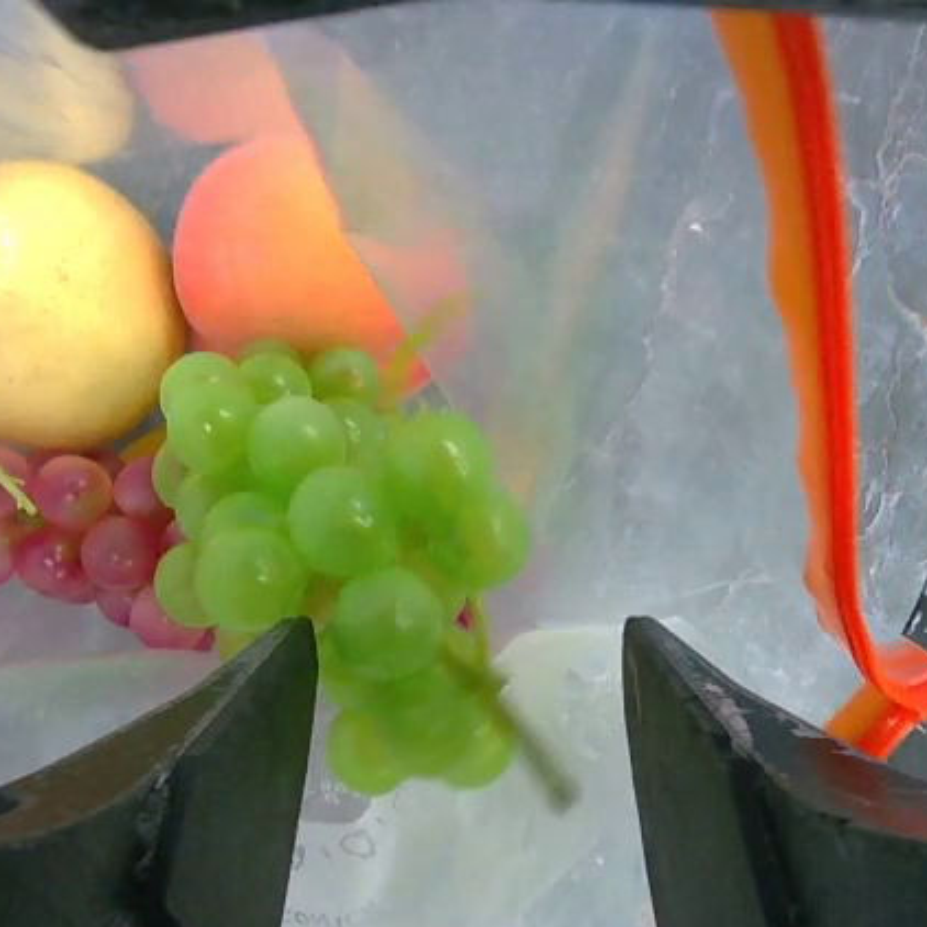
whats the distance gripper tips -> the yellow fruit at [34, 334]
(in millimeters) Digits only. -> 153
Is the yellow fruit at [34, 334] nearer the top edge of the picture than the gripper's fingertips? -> yes
